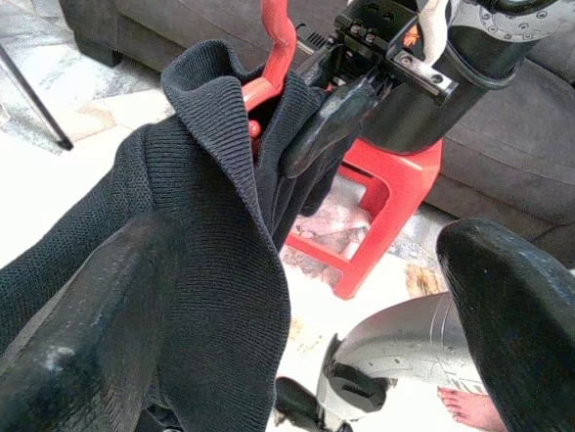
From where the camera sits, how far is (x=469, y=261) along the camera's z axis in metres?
0.088

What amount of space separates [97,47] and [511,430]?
1.361 metres

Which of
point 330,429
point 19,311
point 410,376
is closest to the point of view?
point 19,311

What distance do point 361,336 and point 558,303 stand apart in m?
0.415

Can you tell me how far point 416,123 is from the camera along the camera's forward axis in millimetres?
702

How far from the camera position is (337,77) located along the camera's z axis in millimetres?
258

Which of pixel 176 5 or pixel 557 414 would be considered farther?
pixel 176 5

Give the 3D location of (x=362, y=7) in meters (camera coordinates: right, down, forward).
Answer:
(0.046, -0.128, 0.239)

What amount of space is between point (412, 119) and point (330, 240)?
0.474 m

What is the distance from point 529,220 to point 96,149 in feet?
3.945

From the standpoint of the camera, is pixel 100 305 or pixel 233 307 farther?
pixel 233 307

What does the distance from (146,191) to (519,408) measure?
106mm

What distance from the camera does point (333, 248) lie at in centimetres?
108.1

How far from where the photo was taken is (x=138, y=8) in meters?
1.011

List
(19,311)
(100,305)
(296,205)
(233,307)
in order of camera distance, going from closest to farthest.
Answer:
1. (100,305)
2. (19,311)
3. (233,307)
4. (296,205)

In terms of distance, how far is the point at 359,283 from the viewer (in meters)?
0.958

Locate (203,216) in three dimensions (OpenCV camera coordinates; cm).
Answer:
(-2.7, 0.0, 12.7)

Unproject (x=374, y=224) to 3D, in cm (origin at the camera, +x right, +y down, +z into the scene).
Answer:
(18.7, 1.9, 85.5)

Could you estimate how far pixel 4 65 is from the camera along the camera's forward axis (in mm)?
879

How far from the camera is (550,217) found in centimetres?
107.7

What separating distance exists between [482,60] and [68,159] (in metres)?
0.936

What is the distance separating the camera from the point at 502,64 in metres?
0.591
